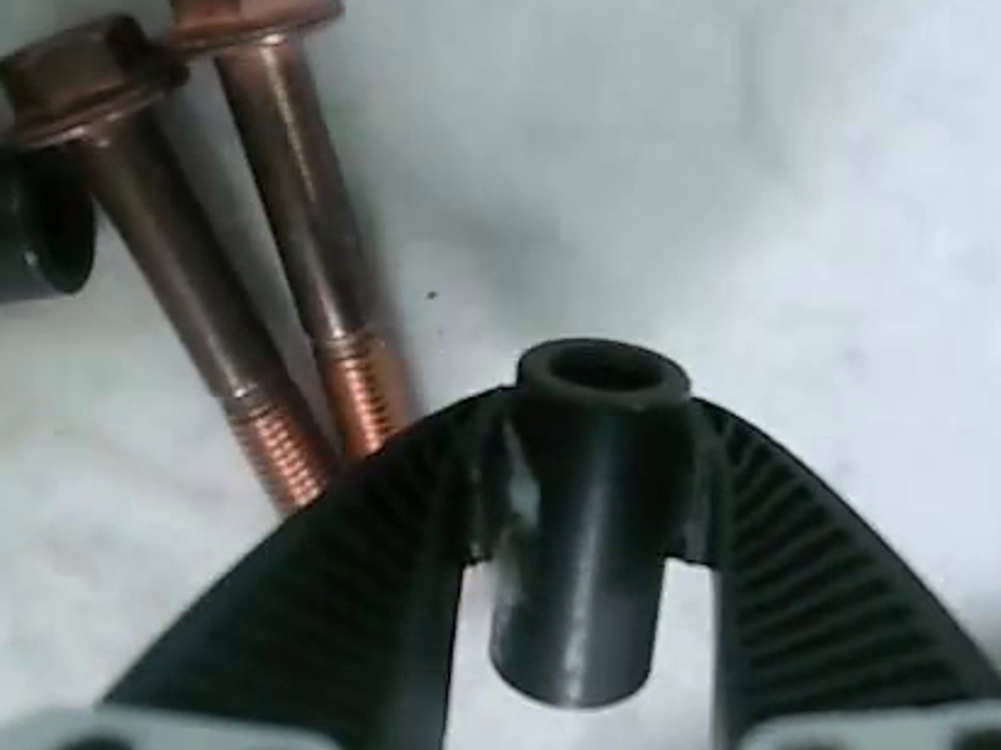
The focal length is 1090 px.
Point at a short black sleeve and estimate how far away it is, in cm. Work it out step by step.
Position in the image: (585, 536)
Endpoints: (580, 706), (610, 342)
Apparent size = √((610 − 580)² + (706 − 342)²) = 365 px
Real size ≈ 3.8 cm
Distance from the camera = focal length × real size ÷ apparent size = 1090 × 3.8 ÷ 365 = 11.3 cm
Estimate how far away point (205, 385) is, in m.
0.137
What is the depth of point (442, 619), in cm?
10.1
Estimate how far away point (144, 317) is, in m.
0.139
